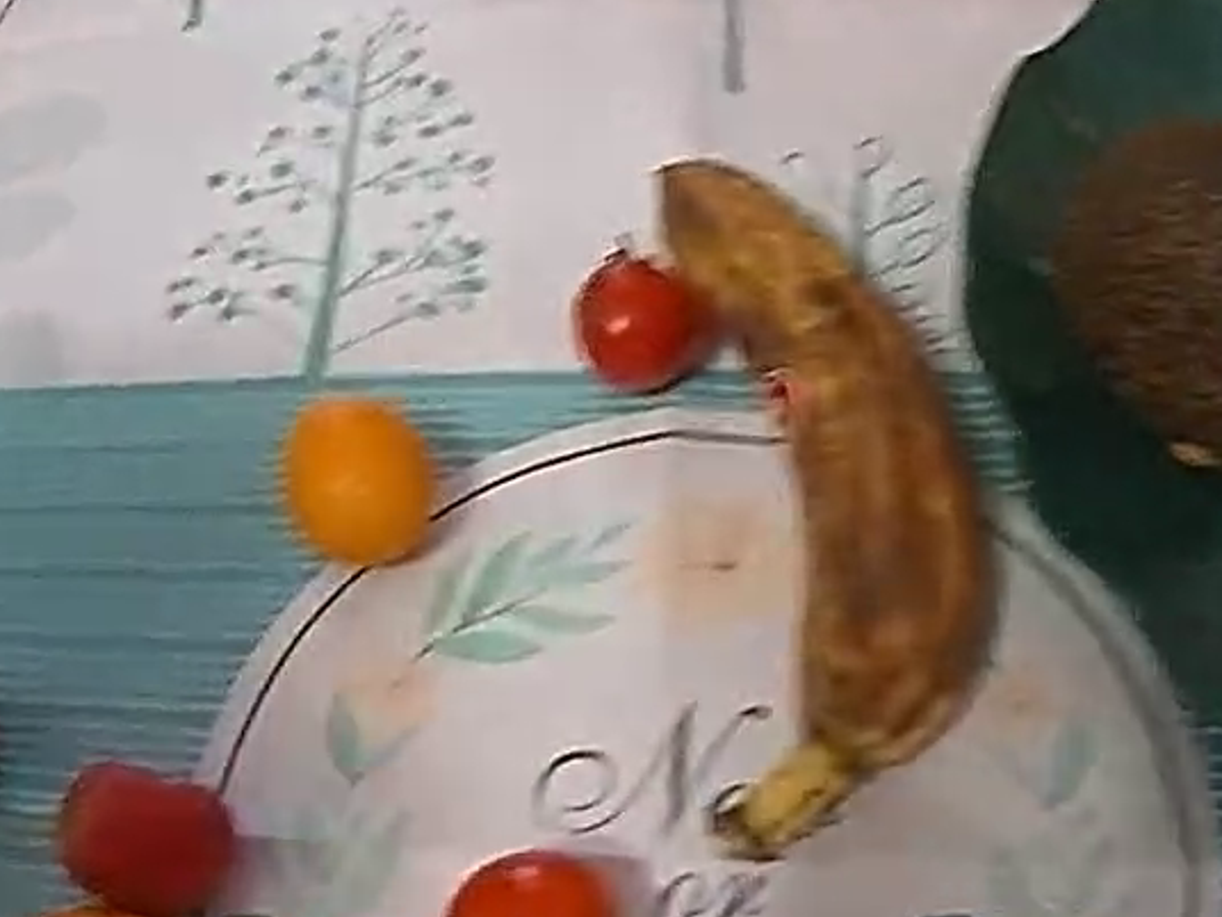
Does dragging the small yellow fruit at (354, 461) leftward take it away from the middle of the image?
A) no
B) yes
B
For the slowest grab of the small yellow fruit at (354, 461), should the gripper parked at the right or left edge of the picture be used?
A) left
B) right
B
